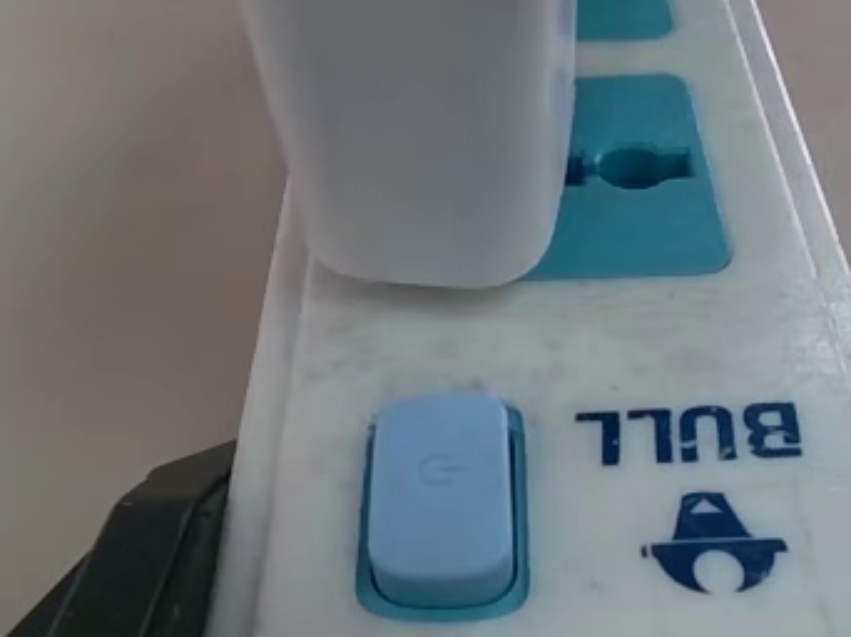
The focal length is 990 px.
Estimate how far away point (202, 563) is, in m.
0.077
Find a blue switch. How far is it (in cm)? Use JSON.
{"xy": [444, 503], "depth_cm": 7.4}
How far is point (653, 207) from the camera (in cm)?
9.9
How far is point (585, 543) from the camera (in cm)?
7.5
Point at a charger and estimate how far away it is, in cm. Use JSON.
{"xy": [409, 23], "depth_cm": 6.7}
